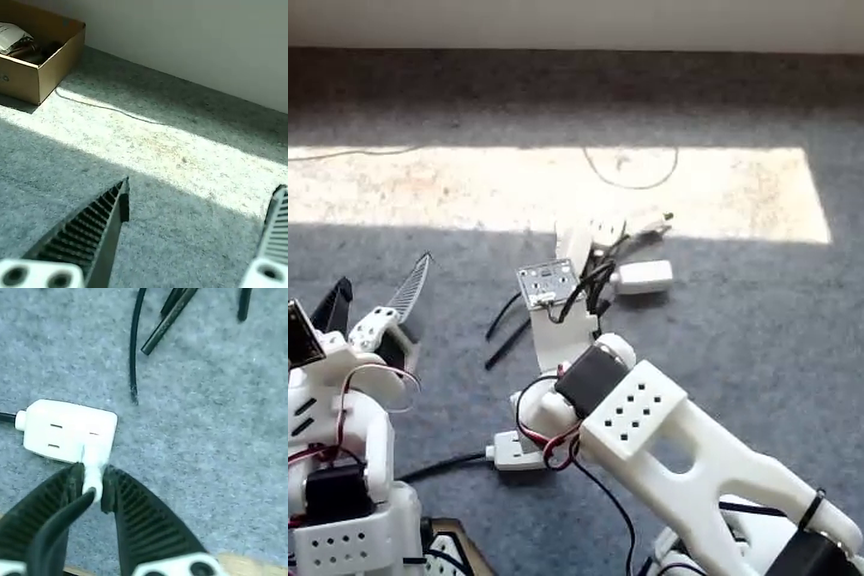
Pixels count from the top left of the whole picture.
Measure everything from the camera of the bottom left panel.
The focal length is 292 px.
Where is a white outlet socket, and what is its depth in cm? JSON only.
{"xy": [70, 432], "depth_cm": 16.1}
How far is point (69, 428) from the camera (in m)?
0.160
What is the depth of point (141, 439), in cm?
17.6
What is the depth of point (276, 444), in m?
0.168
